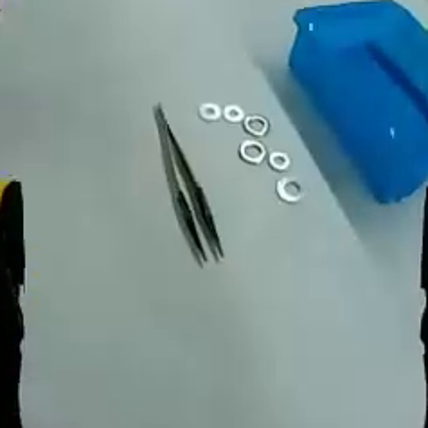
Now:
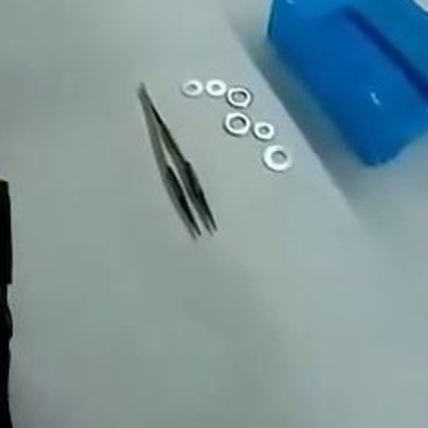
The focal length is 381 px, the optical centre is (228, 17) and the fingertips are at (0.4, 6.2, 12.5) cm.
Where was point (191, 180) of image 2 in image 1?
[201, 205]
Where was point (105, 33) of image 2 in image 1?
[123, 50]
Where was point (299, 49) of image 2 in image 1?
[320, 80]
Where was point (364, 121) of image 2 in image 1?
[380, 158]
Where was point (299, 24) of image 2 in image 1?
[321, 55]
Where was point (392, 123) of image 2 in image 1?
[408, 161]
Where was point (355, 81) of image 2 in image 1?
[373, 117]
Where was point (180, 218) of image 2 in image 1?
[188, 243]
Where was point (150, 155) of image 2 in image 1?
[161, 177]
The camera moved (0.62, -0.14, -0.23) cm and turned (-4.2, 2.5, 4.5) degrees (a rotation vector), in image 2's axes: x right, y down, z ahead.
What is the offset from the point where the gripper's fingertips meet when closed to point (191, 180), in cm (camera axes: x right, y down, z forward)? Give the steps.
Match in image 1: (201, 205)
Lens distortion: too large to triangulate
Depth by eye ≈ 22.1 cm
Right of the camera ≈ -2.3 cm
Down from the camera ≈ 10.2 cm
From the fingertips = (right, down, depth) - fingertips = (-2.3, 10.2, 22.1) - (0.4, 6.2, 12.5) = (-2.7, 4.0, 9.6) cm
Between the fingers? no
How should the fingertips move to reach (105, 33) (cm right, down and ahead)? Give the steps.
Match in image 1: (123, 50)
Lens distortion: small
With the camera's turn undone = (123, 50) rotated by (4.2, -2.5, -4.5) degrees = (107, 31)
Parallax in x = 107 - 105 = 2 px, too small to triangulate
Depth by eye ≈ 31.7 cm
Right of the camera ≈ -10.6 cm
Down from the camera ≈ 1.4 cm
From the fingertips = (right, down, depth) - fingertips = (-10.6, 1.4, 31.7) - (0.4, 6.2, 12.5) = (-11.0, -4.8, 19.2) cm
Between the fingers? no
